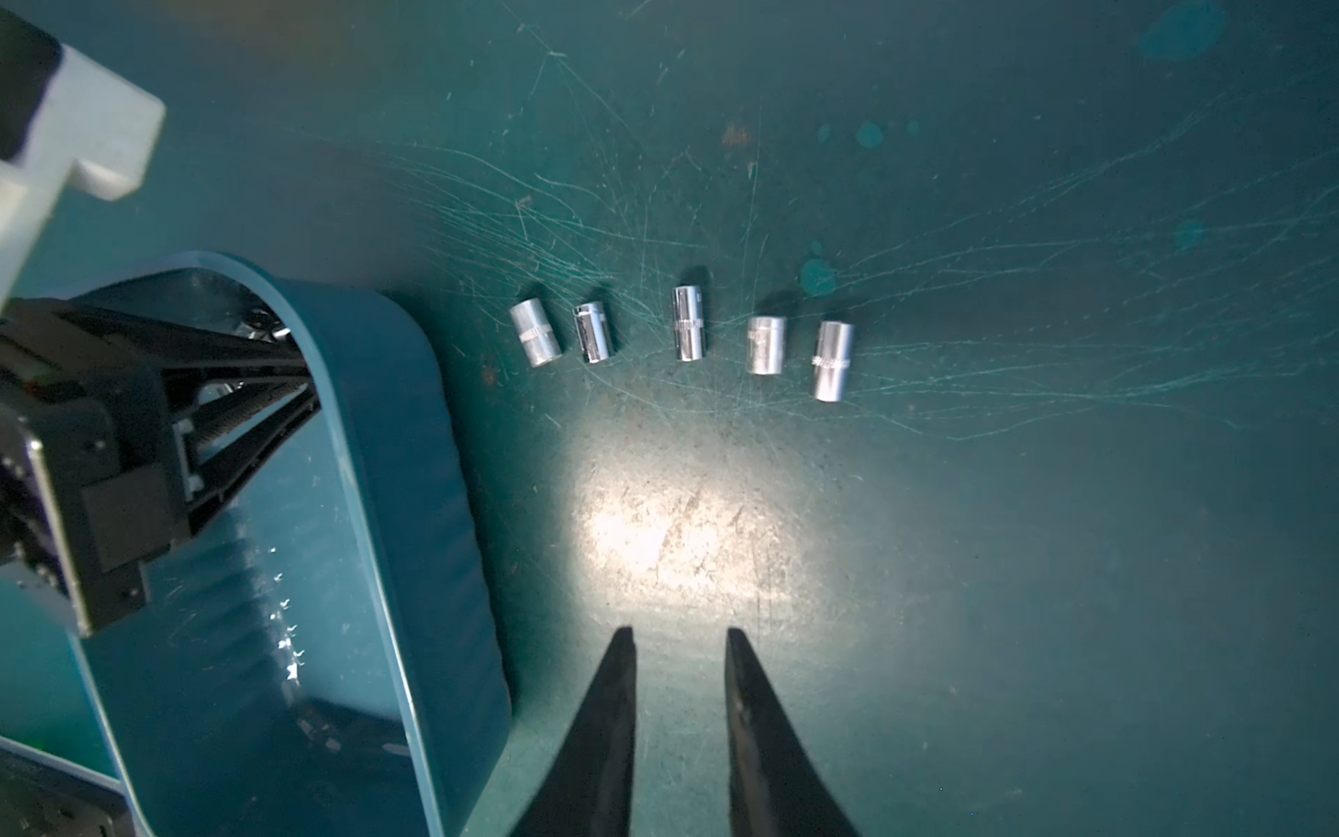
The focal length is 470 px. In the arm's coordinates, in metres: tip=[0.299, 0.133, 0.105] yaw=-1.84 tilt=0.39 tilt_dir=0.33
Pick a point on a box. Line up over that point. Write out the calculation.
Box: pixel (406, 435)
Where the gripper would land: (723, 507)
Offset right in the image ≈ -0.112 m
Offset up in the image ≈ 0.029 m
Image right, in the arm's axes = (cos(yaw), sin(yaw)) = (cos(-1.84), sin(-1.84)) = (-0.266, -0.964)
Image up, in the arm's axes = (-sin(yaw), cos(yaw)) = (0.964, -0.266)
Move = offset right * image right + offset up * image up = -0.112 * (-0.266, -0.964) + 0.029 * (0.964, -0.266) = (0.058, 0.100) m
New position = tip + move = (0.299, 0.133) + (0.058, 0.100) = (0.357, 0.233) m
Distance to move = sqrt(0.058^2 + 0.100^2) = 0.116 m
Already lined up (within 0.02 m)? 0.116 >= 0.02, so no
